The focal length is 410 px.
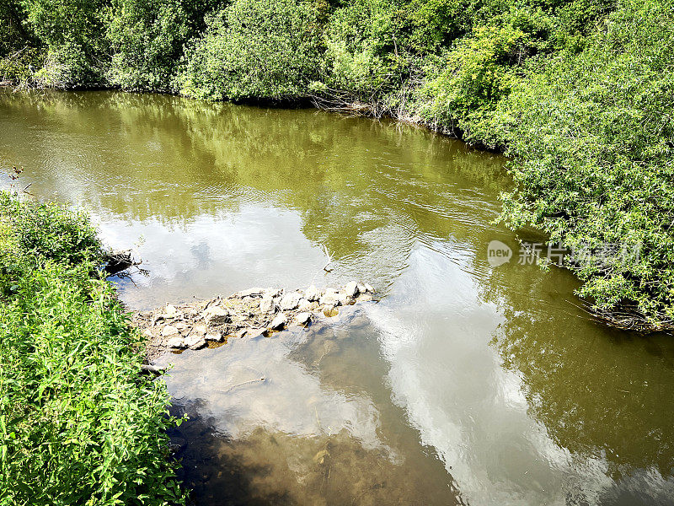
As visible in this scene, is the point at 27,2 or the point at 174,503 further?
the point at 27,2

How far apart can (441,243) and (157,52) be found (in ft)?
91.8

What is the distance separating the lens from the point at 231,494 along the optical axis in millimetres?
5480

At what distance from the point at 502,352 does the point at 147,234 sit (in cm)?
1021

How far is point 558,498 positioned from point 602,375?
3.07 metres

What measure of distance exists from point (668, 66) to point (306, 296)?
36.5 ft

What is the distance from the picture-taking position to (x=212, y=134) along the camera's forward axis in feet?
72.9

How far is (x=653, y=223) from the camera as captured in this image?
322 inches

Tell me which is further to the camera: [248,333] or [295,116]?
[295,116]

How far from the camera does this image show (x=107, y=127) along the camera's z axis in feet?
73.2

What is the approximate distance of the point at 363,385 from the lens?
745 centimetres

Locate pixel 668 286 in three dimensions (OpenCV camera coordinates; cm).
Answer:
(686, 69, 841)

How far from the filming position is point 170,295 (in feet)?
30.9

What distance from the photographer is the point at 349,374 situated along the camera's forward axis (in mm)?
7660

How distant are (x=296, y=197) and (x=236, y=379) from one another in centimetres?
906

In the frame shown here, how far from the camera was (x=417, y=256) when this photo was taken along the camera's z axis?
11758 mm

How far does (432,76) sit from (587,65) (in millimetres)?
9654

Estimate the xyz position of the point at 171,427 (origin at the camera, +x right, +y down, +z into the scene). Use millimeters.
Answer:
(-2618, 2765, 6422)

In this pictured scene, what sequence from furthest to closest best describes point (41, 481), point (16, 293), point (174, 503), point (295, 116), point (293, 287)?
point (295, 116)
point (293, 287)
point (16, 293)
point (174, 503)
point (41, 481)

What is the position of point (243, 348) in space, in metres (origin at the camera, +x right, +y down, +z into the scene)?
(-1.86, 1.89, 8.03)

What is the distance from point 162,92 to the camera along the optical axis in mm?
32344

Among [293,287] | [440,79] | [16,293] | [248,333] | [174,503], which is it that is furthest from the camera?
[440,79]

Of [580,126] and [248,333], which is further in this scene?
[580,126]
